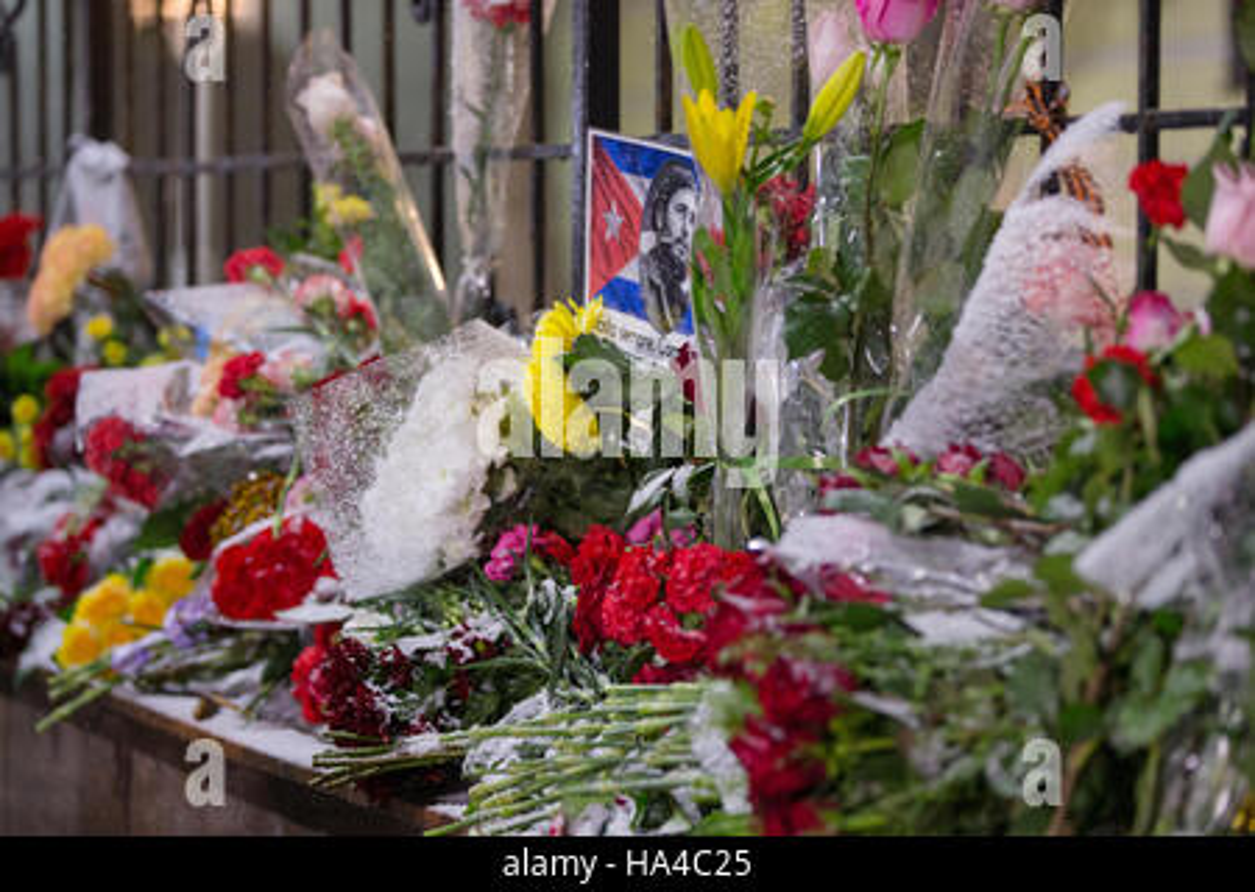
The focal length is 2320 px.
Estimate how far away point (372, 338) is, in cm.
293.2
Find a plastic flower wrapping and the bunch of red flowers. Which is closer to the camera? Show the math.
Plastic flower wrapping: at (375, 182), depth ≈ 295.2 cm
Bunch of red flowers: at (653, 597), depth ≈ 211.5 cm
Compare the depths: 211.5 < 295.2
Closer: bunch of red flowers
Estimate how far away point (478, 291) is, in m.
2.881
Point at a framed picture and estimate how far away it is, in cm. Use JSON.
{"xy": [642, 235], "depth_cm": 240.3}
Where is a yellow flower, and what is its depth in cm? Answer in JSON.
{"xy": [553, 383], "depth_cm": 225.8}
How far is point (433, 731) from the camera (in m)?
2.349
